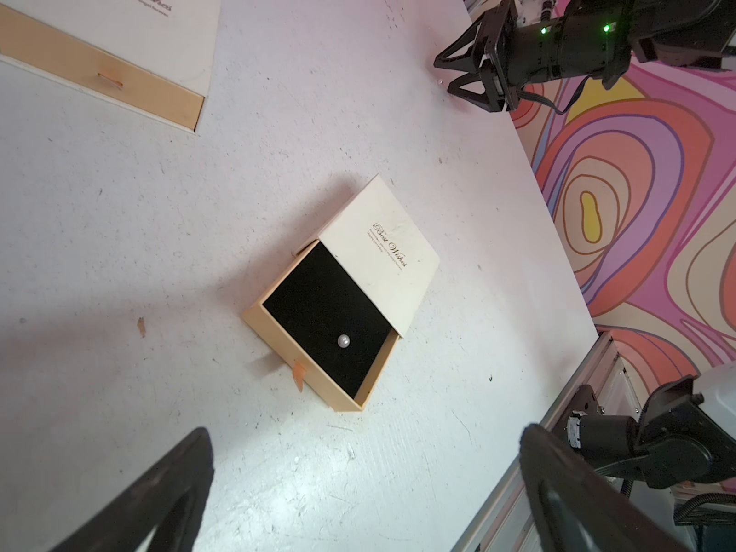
1. Is the drawer @ (30,41) within a radius of 100 mm around the gripper fingertips?
1. No 2. Yes
1. No
